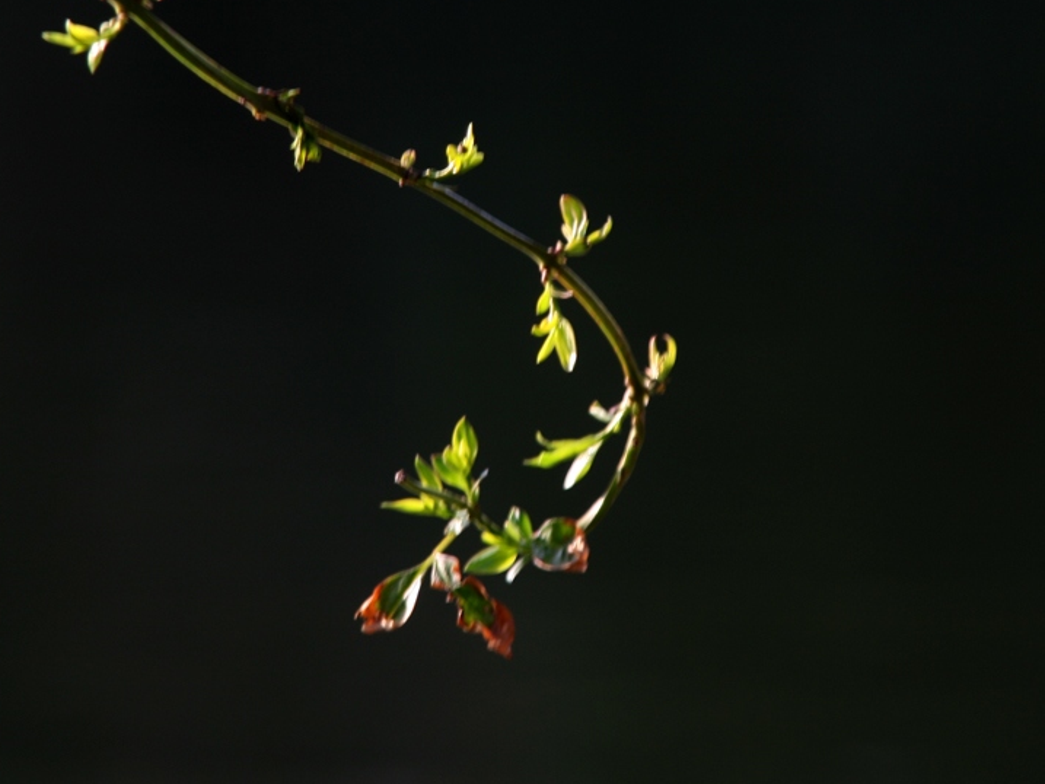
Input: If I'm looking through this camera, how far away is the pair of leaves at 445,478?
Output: 14in
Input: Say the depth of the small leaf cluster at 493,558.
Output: 13in
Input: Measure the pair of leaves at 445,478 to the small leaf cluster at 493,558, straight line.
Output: 1in
